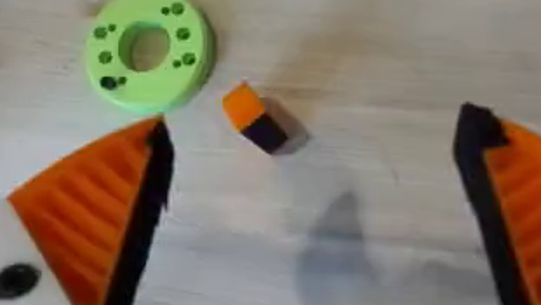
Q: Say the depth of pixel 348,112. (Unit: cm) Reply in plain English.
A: The distance from the camera to pixel 348,112 is 42.5 cm.
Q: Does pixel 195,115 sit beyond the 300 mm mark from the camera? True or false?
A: True
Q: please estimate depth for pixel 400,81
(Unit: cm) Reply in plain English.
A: From the lens, pixel 400,81 is about 42.2 cm away.
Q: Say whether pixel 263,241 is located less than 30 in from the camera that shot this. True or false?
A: True
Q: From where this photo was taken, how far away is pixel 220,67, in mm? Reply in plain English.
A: The estimated depth of pixel 220,67 from the camera is 448 mm.
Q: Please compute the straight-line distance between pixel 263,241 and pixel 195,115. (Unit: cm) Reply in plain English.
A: The direct distance between pixel 263,241 and pixel 195,115 works out to 9.9 cm.
